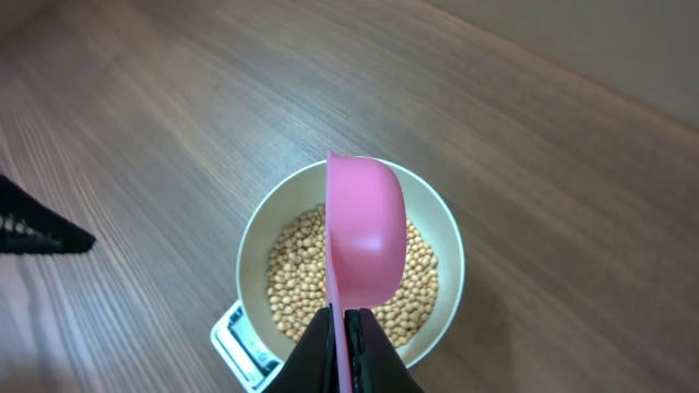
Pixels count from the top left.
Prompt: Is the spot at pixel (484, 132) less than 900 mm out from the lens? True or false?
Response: True.

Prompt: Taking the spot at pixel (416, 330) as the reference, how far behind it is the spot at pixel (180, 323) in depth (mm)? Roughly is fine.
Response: About 92 mm.

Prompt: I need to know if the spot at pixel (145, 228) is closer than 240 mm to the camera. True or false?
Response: False.

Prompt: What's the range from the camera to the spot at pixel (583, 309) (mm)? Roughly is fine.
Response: About 308 mm.

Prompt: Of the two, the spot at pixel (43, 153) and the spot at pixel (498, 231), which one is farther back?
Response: The spot at pixel (43, 153).

